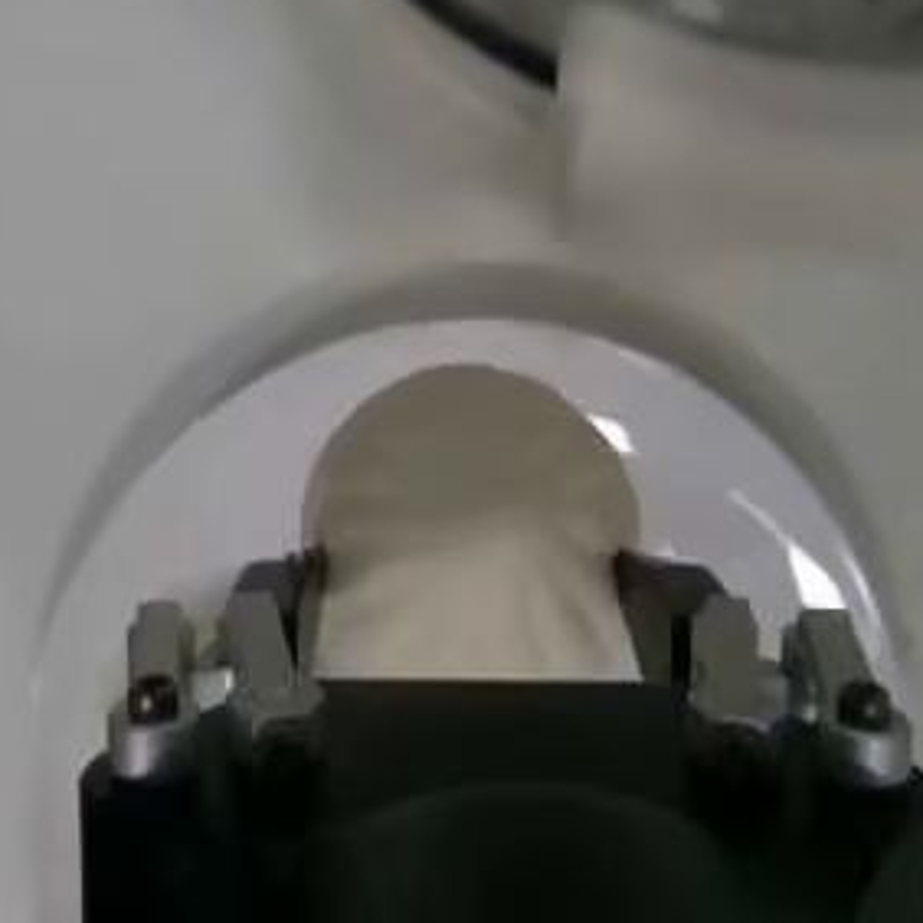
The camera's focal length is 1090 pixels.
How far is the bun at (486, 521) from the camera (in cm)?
23.7
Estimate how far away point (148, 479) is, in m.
0.37
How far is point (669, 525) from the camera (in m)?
0.40
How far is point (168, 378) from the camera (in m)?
0.40
